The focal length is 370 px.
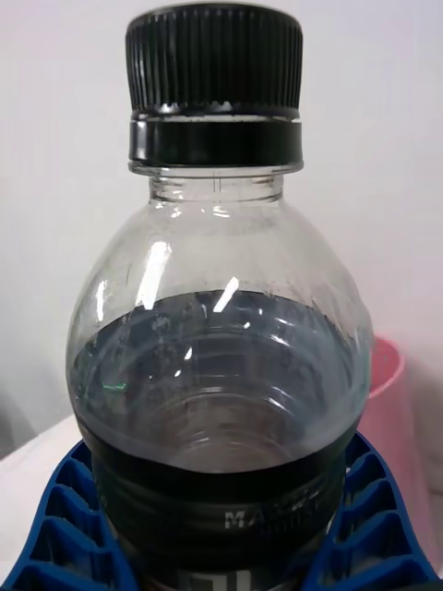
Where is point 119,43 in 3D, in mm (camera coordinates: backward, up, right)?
(-457, 325, -125)

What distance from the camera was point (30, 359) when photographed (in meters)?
1.11

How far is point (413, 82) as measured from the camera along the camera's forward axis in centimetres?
31.0

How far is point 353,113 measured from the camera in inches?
13.60

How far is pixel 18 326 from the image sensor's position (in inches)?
41.65

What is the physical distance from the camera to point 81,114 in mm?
545

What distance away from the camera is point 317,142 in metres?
0.38

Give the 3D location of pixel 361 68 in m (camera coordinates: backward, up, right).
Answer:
(-0.328, 0.210, 0.131)

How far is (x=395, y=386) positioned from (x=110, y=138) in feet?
1.62

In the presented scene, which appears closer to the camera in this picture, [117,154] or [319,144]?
[319,144]

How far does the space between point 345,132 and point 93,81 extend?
0.36 m

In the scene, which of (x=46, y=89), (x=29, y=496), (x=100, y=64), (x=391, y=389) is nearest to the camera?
(x=391, y=389)

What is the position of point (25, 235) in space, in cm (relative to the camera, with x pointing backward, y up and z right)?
(-80.6, 14.2, -43.0)

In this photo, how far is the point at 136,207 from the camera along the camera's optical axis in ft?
1.85

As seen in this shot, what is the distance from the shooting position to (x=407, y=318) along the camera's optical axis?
39.0cm

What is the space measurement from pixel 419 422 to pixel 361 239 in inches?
9.11

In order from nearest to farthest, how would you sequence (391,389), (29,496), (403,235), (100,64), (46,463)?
(391,389), (403,235), (100,64), (29,496), (46,463)

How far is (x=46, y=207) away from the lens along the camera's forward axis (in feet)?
2.33

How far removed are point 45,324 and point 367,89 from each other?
885mm

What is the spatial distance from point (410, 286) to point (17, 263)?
0.88 meters

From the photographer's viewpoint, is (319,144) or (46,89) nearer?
(319,144)

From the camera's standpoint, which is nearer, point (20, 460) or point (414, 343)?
point (414, 343)

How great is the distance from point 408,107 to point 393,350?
22.6 centimetres
